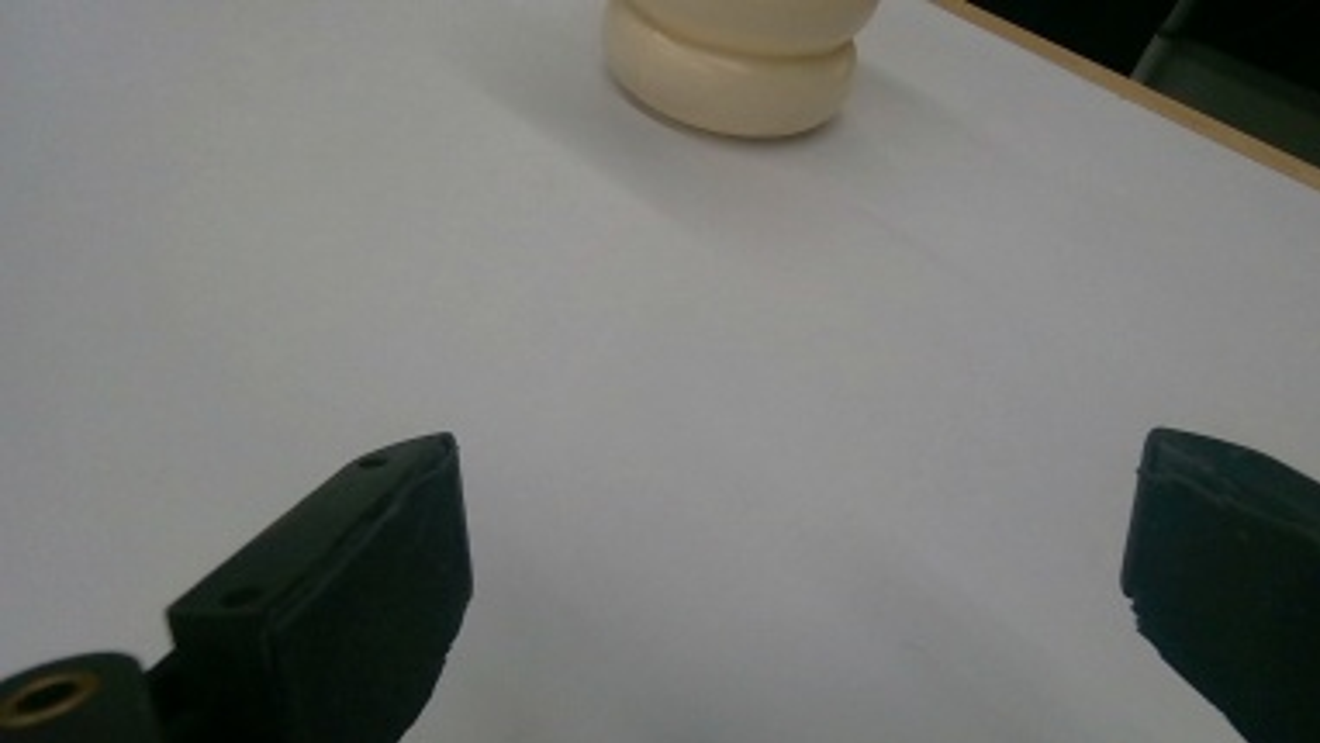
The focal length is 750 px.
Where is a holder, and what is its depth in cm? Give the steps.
Pixel: (734, 67)
Edges: (609, 69), (851, 69)
Size in pixels = 851 - 609 = 242 px
Actual size ≈ 9.3 cm
Depth = focal length × actual size / size in pixels = 750 × 9.3 / 242 = 28.8 cm
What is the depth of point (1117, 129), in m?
0.372
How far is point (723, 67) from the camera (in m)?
0.266
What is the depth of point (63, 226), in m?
0.191
